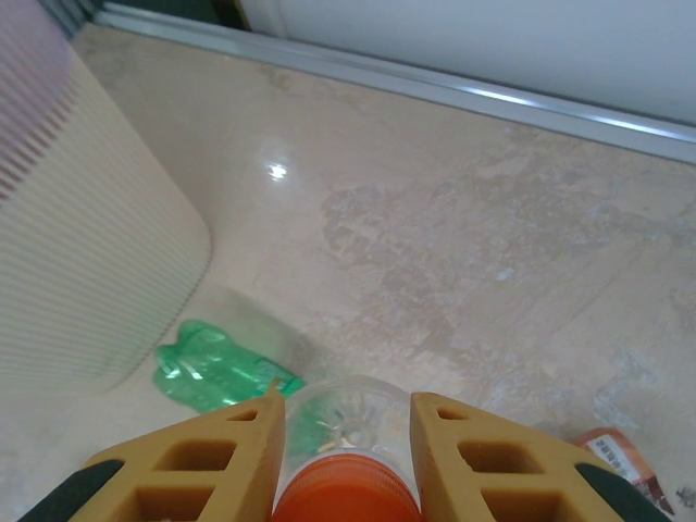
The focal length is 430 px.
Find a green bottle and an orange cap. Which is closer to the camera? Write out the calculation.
Green bottle: at (207, 372), depth ~ 30.9 cm
Orange cap: at (346, 486), depth ~ 7.3 cm
Compare the depths: 7.3 < 30.9
Closer to the camera: orange cap
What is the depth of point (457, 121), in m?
0.431
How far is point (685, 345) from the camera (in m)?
0.317
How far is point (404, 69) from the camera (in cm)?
47.3
